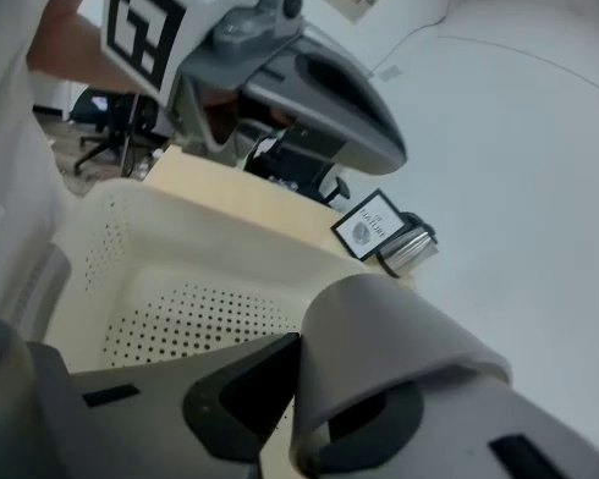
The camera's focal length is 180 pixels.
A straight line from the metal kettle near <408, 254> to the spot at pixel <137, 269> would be 0.723 metres long.
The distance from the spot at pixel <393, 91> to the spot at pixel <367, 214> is 1.222 metres.
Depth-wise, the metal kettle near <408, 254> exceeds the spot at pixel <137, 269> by 0.383 metres.
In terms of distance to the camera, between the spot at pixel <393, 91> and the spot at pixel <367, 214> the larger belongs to the spot at pixel <393, 91>.
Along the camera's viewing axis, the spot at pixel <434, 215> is 0.771 metres out.
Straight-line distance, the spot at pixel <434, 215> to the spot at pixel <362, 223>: 0.528 metres.
